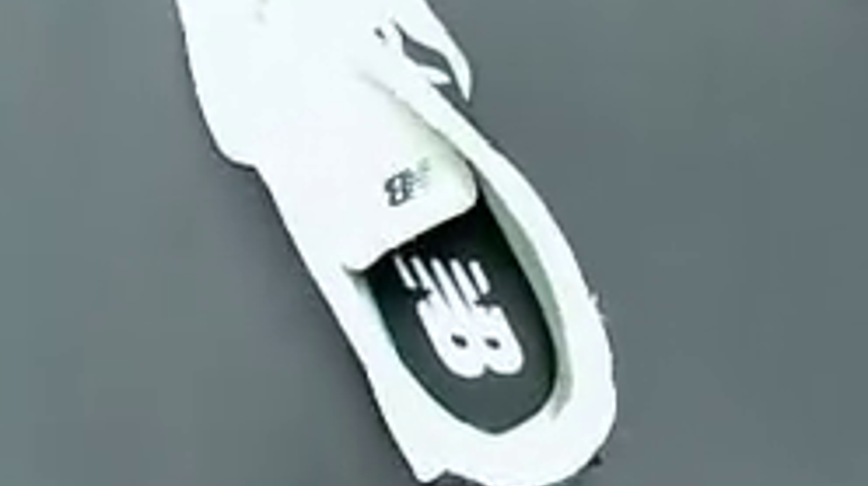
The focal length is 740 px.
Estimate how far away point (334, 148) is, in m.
0.244
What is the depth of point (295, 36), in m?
0.250
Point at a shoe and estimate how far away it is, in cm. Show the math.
Pixel: (330, 78)
Edges: (296, 245), (482, 133)
Size in the image = sqrt((482 - 296)**2 + (245 - 133)**2) = 217 px
Real size ~ 7.4 cm
Distance from the camera = focal length * real size / size in the image = 740 * 7.4 / 217 = 25.2 cm
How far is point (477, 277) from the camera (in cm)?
28.5
